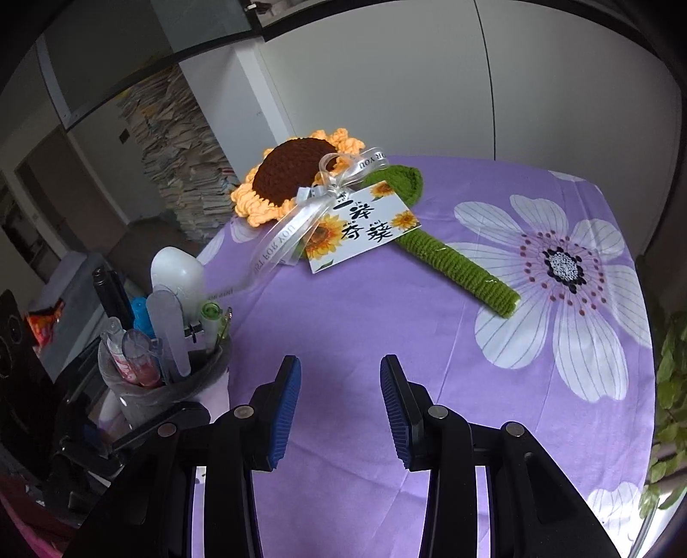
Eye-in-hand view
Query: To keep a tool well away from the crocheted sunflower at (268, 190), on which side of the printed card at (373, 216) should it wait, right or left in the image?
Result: Right.
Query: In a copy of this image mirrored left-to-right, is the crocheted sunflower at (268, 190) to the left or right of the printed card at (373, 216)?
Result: Right.
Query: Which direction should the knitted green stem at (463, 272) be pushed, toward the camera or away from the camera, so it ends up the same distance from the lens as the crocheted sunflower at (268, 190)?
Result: Away from the camera.
